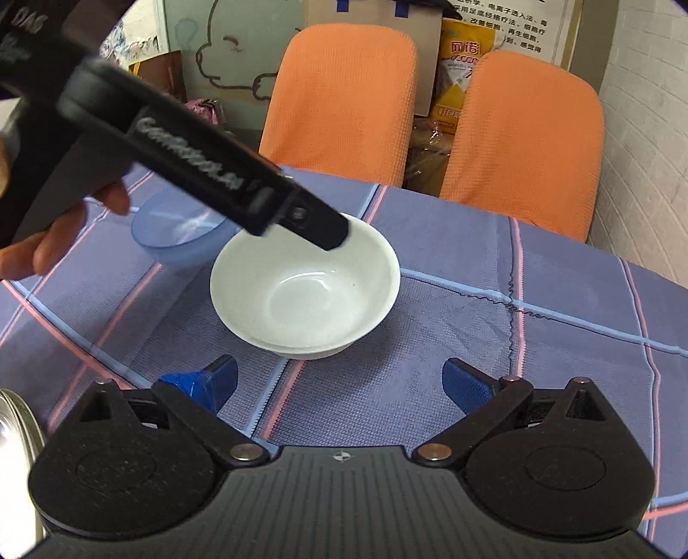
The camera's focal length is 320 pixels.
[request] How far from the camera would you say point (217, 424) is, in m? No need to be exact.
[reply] 0.06 m.
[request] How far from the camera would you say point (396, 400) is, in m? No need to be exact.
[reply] 0.18 m.
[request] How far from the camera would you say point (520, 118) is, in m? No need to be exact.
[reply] 0.56 m.
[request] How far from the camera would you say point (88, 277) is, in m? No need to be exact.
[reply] 0.23 m.
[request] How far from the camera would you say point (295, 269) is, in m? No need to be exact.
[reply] 0.23 m.
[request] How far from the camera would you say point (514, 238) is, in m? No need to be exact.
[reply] 0.27 m.
